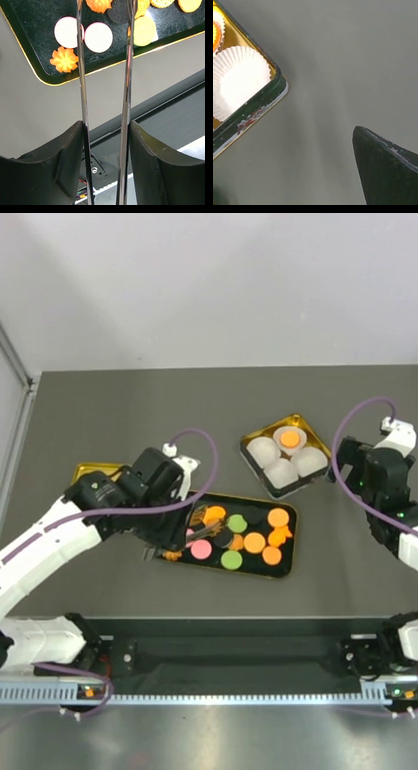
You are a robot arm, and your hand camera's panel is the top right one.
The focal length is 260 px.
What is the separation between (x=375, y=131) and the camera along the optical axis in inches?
10.88

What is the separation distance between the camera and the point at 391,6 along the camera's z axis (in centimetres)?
30.7

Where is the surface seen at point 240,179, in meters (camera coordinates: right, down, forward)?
(-0.083, 0.086, 0.280)

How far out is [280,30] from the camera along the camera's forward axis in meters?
0.318

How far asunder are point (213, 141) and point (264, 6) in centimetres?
18.6

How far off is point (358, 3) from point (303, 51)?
0.087m

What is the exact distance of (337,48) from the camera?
11.92 inches

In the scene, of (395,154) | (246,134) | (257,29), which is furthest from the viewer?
(257,29)

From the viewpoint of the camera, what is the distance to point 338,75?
29.5cm

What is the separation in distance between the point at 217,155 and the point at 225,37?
145mm

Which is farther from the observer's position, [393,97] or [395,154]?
[393,97]

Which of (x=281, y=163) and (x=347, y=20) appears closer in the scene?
(x=281, y=163)

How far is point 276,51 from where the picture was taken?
1.022ft

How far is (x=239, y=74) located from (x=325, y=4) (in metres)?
0.137

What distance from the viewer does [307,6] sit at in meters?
0.320

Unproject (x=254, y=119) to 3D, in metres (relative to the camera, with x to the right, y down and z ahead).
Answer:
(-0.068, 0.019, 0.282)

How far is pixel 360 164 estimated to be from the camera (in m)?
0.141

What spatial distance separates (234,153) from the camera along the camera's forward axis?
0.287 m

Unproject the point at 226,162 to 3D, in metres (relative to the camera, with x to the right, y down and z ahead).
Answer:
(-0.102, 0.069, 0.286)

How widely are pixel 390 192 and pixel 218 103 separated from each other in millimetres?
236

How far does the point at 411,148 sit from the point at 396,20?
0.467ft

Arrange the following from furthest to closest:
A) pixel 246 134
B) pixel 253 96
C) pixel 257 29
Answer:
pixel 257 29 > pixel 246 134 > pixel 253 96

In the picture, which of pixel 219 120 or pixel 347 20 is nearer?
pixel 219 120
